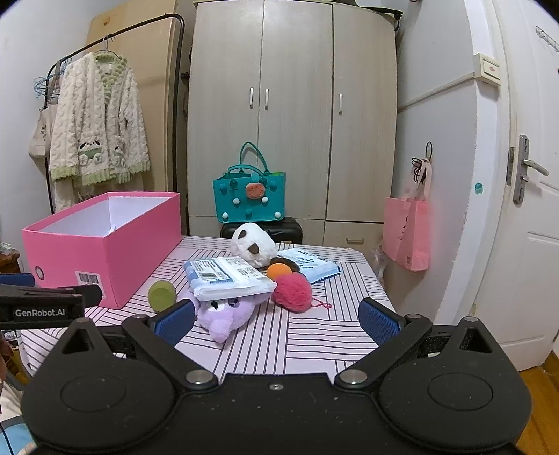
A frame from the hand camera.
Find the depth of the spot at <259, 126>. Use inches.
45.0 inches
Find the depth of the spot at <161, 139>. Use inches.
49.1 inches
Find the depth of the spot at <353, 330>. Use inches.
12.1 inches
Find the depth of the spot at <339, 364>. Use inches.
9.9 inches
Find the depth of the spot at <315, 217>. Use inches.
51.4 inches
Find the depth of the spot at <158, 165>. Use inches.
51.2 inches
